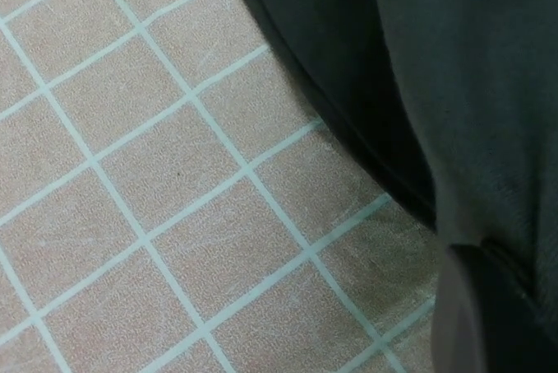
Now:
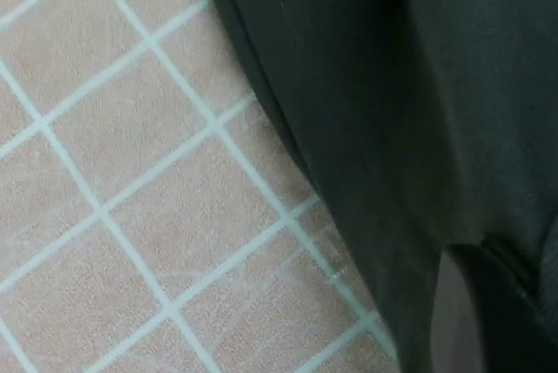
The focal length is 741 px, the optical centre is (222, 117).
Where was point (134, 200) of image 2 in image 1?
out of view
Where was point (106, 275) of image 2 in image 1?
out of view
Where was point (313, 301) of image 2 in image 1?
out of view
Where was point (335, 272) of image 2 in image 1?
out of view
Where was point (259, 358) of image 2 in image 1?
out of view
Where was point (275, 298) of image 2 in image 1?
out of view
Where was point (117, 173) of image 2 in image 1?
out of view
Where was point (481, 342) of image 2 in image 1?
on the gripper
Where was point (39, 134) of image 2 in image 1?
out of view
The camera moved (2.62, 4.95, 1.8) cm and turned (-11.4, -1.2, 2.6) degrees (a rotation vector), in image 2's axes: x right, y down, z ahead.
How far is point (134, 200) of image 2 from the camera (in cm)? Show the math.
Same point in image 1: out of view, so can't triangulate
Depth ~ 25.1 cm
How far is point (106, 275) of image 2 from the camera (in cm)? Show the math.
Same point in image 1: out of view, so can't triangulate
Depth ~ 24.6 cm
